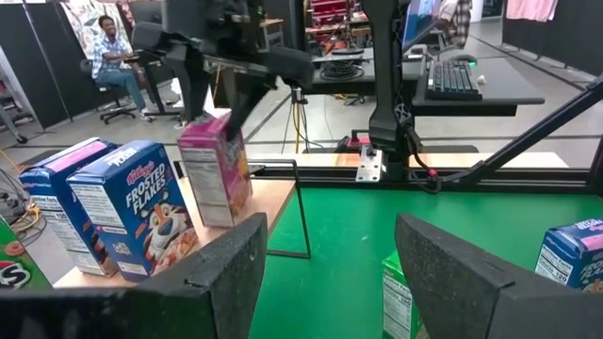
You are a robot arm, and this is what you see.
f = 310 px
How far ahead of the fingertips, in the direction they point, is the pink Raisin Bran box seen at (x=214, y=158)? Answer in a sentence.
Along where the gripper points, the separation between its tips and the pink Raisin Bran box seen at (x=214, y=158) is 7.6 inches.
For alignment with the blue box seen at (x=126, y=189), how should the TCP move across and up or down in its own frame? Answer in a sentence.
The sideways and vertical offset from the gripper's axis to the blue box seen at (x=126, y=189) is 6.3 inches left and 1.8 inches down.
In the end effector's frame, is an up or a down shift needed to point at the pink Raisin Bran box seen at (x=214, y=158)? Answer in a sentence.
In the gripper's own frame, the vertical direction toward the pink Raisin Bran box seen at (x=214, y=158) is down.
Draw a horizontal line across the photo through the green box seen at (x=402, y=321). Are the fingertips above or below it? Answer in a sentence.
In the photo, the fingertips are above the green box seen at (x=402, y=321).
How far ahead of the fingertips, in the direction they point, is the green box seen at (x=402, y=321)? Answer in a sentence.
Along where the gripper points, the separation between its tips and the green box seen at (x=402, y=321) is 6.4 inches.
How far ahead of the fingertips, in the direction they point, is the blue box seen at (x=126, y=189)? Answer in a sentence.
Along where the gripper points, the separation between its tips and the blue box seen at (x=126, y=189) is 5.4 inches.
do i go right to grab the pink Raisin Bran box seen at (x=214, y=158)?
No.
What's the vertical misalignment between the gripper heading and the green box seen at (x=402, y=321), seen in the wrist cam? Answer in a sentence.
In end-effector coordinates, the vertical delta from the gripper's pointing axis to the green box seen at (x=402, y=321) is 8.4 inches down.
